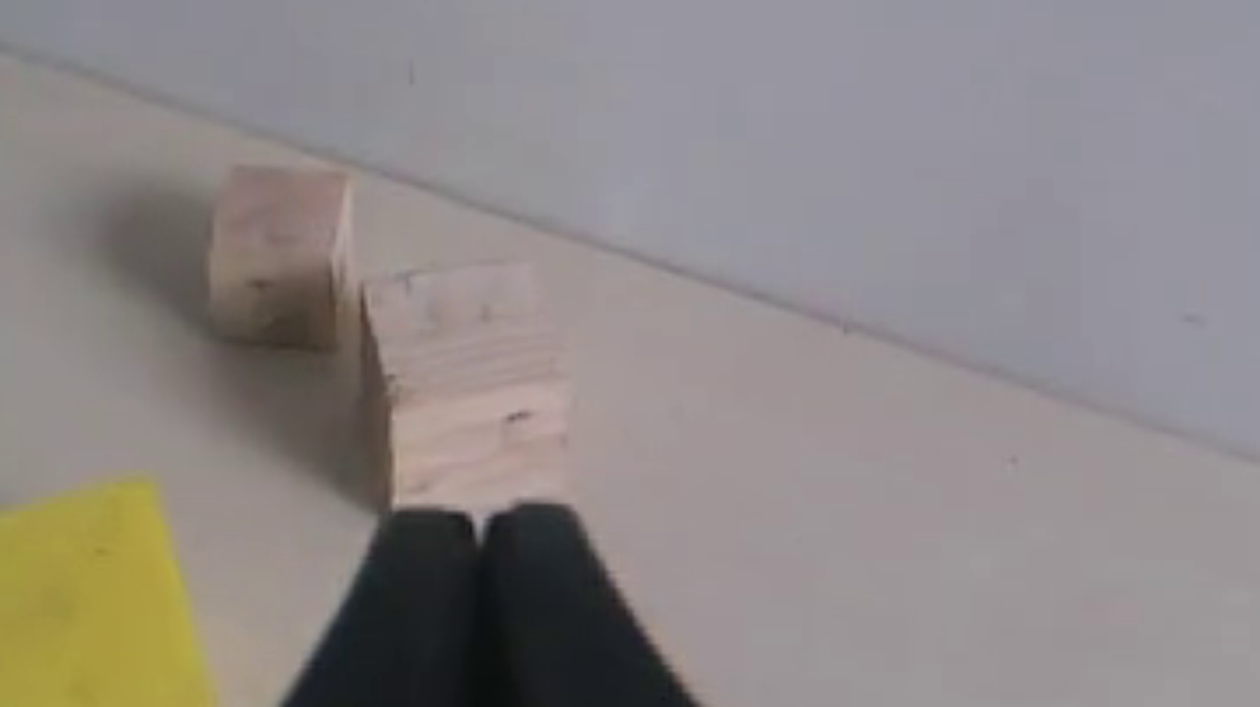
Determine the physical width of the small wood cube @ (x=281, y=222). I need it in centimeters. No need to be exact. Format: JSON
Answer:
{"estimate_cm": 4}
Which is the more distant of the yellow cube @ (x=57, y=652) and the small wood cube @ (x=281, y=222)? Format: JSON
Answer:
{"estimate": "small wood cube"}
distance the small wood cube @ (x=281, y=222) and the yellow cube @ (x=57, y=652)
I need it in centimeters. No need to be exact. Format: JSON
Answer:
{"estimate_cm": 17}
